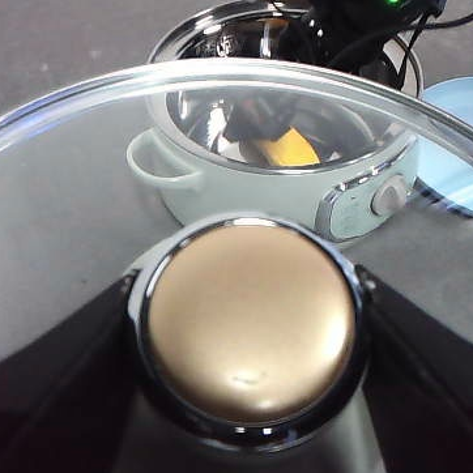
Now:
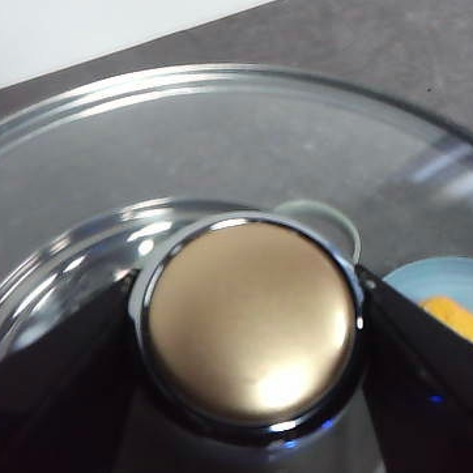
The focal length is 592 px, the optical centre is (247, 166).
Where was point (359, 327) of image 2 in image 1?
on the gripper
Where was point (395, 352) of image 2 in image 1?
on the gripper
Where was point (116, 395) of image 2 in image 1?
on the gripper
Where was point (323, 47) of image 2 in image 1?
out of view
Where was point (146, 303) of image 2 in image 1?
moved
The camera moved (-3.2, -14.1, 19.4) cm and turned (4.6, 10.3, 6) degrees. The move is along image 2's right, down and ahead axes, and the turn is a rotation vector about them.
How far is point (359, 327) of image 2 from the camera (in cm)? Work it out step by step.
Match in image 1: it moves with the camera, so can't triangulate
Estimated depth ≈ 10.6 cm
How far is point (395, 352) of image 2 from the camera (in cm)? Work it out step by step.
Match in image 1: it moves with the camera, so can't triangulate
Estimated depth ≈ 10.5 cm
